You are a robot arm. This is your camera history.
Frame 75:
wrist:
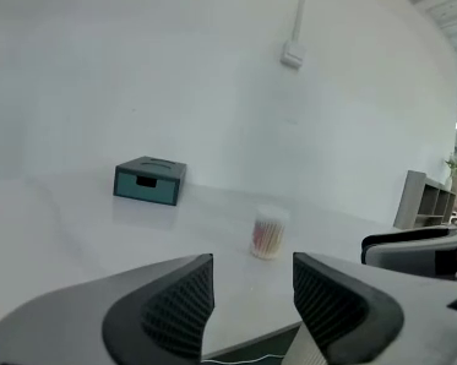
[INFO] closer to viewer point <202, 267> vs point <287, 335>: point <202, 267>
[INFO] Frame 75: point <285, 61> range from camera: 0.606 m
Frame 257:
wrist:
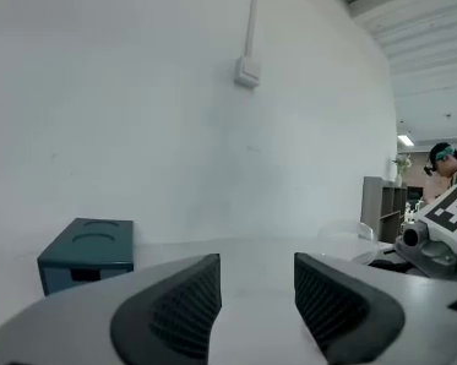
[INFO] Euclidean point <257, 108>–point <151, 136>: 0.378 m
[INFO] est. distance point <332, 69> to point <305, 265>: 1.183 m
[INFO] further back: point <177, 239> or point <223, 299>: point <177, 239>
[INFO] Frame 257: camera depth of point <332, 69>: 0.856 m
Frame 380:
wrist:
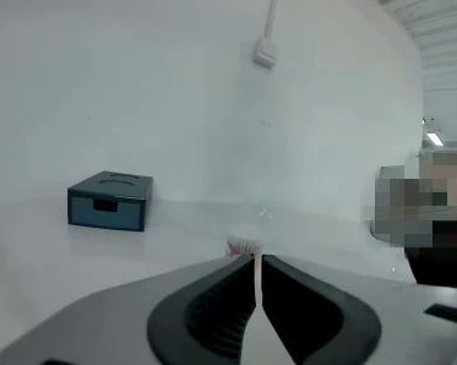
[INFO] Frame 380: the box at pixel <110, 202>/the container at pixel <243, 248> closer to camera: the container
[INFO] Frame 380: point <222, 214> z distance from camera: 0.539 m
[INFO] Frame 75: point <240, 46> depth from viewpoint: 0.584 m
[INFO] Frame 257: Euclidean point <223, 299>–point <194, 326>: 0.263 m
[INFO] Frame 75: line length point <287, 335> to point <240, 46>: 0.794 m
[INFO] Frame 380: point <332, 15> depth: 0.668 m
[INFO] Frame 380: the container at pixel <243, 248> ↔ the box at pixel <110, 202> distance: 0.255 m
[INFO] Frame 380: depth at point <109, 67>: 0.457 m
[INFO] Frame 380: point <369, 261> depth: 0.333 m
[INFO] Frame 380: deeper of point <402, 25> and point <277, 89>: point <402, 25>
